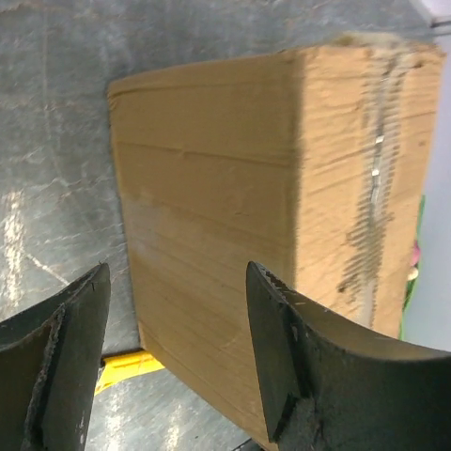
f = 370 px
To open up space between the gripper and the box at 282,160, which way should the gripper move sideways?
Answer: Left
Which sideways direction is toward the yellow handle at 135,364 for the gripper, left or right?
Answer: Left
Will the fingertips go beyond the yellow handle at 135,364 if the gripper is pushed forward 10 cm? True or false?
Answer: True
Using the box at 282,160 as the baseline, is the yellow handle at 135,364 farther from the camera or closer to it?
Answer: Farther
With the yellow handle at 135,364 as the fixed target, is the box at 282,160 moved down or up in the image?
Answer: Down
